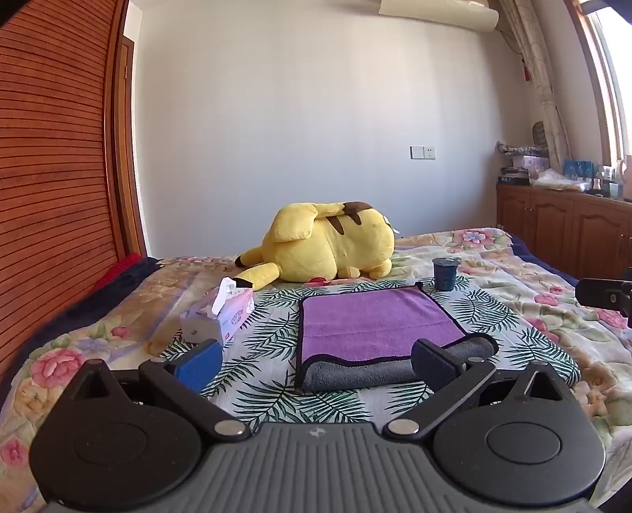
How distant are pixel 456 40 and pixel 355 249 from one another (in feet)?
6.261

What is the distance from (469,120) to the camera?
161.9 cm

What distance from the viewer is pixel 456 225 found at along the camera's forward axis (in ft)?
6.054

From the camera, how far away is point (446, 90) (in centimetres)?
155.9

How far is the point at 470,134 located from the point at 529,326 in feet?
5.645

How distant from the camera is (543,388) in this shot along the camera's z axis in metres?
0.070

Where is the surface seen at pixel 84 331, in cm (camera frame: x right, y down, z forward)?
(-49.4, 12.2, 46.5)

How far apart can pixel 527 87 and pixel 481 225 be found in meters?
1.216

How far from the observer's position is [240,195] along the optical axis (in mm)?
1761

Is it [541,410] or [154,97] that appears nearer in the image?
[541,410]

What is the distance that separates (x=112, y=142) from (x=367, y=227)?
0.893m

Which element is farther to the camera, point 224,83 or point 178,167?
point 178,167

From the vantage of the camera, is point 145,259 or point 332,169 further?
point 332,169

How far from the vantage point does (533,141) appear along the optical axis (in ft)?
5.347

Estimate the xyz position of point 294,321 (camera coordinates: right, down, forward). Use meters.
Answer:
(-0.047, 0.093, 0.567)

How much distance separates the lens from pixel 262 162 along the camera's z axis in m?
1.701

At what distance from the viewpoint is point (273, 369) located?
410 millimetres

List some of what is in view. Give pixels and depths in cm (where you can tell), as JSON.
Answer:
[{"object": "tissue box", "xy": [221, 316], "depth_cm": 47.7}, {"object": "purple towel", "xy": [371, 320], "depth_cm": 53.3}, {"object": "yellow plush toy", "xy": [328, 249], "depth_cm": 81.1}, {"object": "wooden wardrobe", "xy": [51, 178]}, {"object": "dark blue cup", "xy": [445, 274], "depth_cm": 63.2}]
